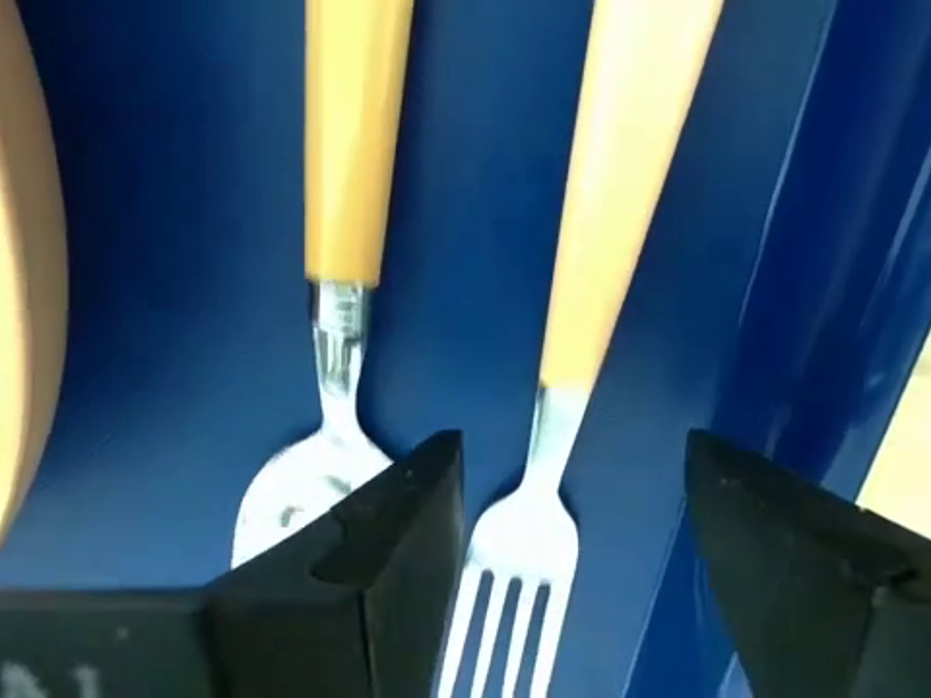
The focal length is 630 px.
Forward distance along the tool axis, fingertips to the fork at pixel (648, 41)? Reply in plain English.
Along the tool axis, the fork at pixel (648, 41) sits beyond the tool tip by 13 millimeters.

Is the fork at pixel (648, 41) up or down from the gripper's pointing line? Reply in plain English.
For pointing at the fork at pixel (648, 41), the required vertical shift in the gripper's frame is up.

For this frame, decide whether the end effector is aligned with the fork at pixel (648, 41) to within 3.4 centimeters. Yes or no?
no

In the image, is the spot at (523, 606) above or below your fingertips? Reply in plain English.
In the image, the spot at (523, 606) is below the fingertips.

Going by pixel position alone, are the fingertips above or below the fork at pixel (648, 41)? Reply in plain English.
In the image, the fingertips are below the fork at pixel (648, 41).

